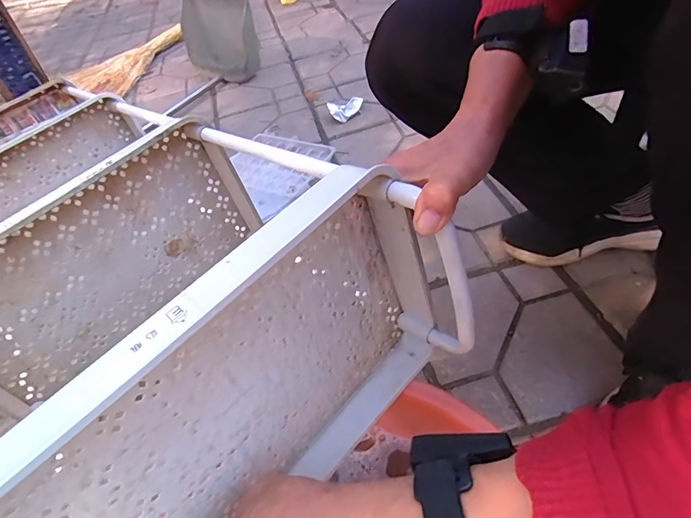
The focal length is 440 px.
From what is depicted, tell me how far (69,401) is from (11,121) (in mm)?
852

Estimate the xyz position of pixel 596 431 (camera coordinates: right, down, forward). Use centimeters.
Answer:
(13.4, 9.2, 23.4)

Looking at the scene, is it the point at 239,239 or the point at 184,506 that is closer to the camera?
the point at 184,506

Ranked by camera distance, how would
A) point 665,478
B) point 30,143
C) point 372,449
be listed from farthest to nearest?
point 30,143 > point 372,449 > point 665,478

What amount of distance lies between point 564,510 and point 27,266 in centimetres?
52.0

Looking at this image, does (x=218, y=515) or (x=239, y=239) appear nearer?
(x=218, y=515)

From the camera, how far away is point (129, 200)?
517 mm

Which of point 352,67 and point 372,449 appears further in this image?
point 352,67

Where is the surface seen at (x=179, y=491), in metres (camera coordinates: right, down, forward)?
(-0.126, 0.177, 0.335)

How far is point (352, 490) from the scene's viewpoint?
278 millimetres

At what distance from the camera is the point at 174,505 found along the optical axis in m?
0.336

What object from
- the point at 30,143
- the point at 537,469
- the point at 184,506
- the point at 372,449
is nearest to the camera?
the point at 537,469

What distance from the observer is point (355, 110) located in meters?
1.053

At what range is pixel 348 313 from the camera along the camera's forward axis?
0.402 meters

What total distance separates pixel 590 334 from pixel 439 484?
433 mm

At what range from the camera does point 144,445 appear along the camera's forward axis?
29.8 cm

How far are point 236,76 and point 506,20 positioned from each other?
1077 millimetres

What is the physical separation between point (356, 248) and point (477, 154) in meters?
0.124

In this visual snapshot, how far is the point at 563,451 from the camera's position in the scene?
0.765 ft

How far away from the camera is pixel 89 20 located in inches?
77.47

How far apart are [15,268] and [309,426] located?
34.5 centimetres

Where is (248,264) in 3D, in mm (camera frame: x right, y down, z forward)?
(-61, 3, 275)

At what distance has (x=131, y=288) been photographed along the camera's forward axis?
0.553 m
